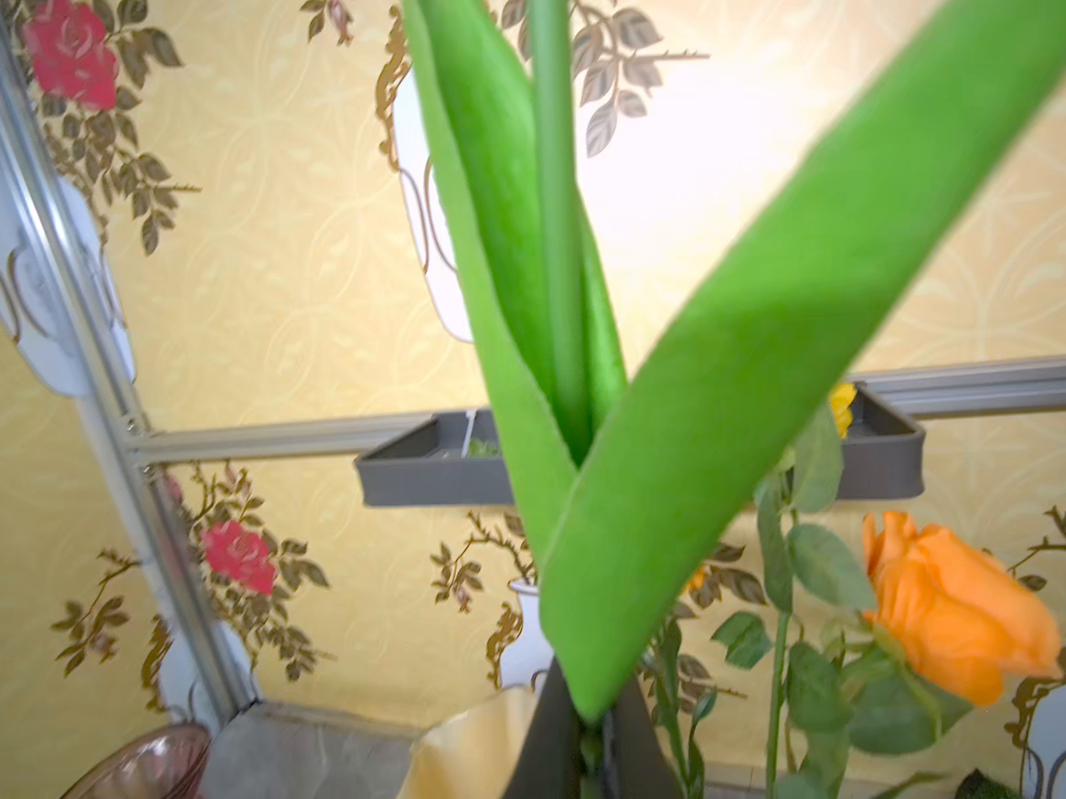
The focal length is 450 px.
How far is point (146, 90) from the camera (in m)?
0.485
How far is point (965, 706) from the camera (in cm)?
18.4
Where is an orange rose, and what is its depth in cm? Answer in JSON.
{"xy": [975, 630], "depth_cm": 16.9}
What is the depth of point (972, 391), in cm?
36.2
